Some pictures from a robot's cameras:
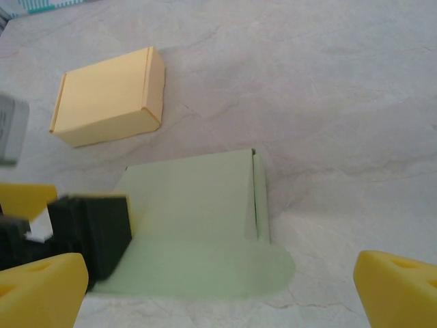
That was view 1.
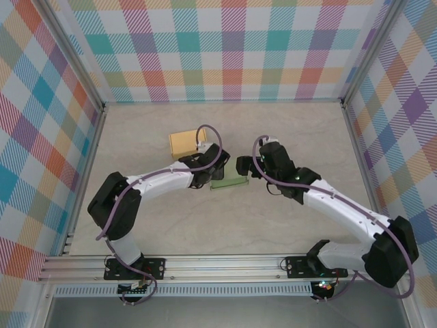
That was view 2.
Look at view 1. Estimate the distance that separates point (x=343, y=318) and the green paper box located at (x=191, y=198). 16.1 cm
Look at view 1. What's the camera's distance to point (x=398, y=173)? 24.7 cm
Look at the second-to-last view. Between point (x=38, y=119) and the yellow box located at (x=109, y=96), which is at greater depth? Point (x=38, y=119)
